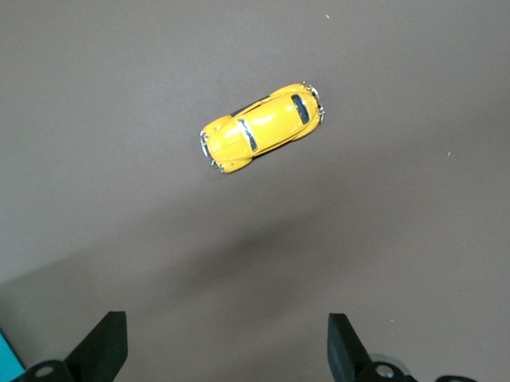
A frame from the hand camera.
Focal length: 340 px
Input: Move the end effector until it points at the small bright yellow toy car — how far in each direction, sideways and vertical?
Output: Right 1.3 in; up 4.4 in.
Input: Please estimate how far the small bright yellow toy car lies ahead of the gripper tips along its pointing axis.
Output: Approximately 5.3 in.
